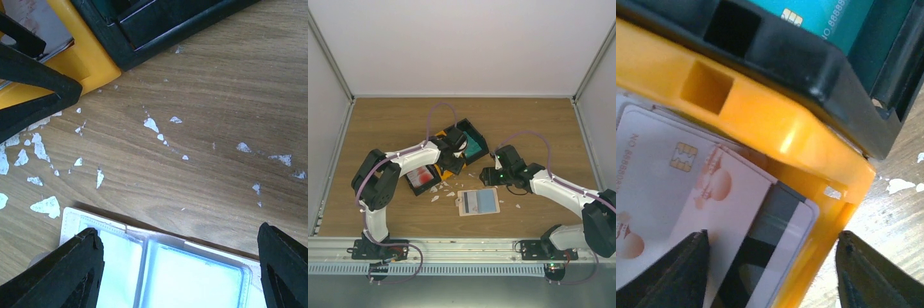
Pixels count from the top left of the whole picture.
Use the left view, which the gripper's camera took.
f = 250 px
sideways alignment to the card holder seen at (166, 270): 1 centimetre to the left
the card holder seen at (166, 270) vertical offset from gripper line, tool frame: 7 centimetres down
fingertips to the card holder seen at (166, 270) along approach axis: 4 centimetres
